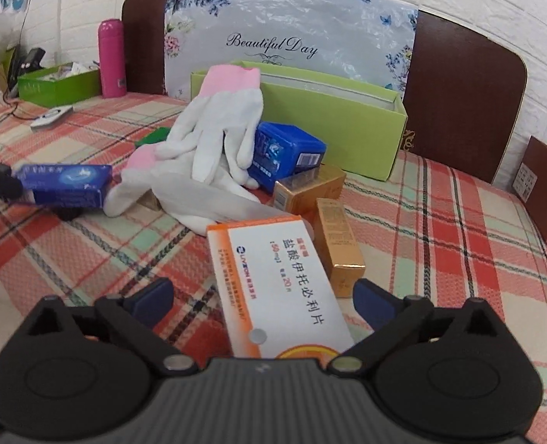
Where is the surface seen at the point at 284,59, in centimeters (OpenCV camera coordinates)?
(2.1, -28.0, 44.0)

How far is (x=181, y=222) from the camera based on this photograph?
0.234 metres

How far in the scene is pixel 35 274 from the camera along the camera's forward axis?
163 mm

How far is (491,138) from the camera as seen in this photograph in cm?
36.7

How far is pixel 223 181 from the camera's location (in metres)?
0.257

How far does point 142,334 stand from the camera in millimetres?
67

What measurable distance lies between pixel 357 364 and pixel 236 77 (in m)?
0.326

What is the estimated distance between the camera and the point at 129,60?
553 mm

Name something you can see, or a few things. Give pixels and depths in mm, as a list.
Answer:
- brown headboard [462,95]: 357 mm
- cloth [69,243]: 195 mm
- orange-and-white medicine box [285,281]: 142 mm
- light green open box [339,130]: 315 mm
- blue box [285,153]: 253 mm
- pink bottle [111,59]: 502 mm

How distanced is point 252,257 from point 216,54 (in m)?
0.479

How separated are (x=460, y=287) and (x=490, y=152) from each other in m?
0.316

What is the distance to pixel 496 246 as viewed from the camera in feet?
0.853

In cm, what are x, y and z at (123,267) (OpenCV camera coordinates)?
(-11.0, 3.5, 19.0)

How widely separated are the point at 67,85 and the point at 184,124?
1.456ft

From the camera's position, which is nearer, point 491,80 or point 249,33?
point 491,80

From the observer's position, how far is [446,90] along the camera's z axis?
1.199 feet

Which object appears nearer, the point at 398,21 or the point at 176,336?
the point at 176,336

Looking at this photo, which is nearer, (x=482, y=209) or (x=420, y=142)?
(x=482, y=209)
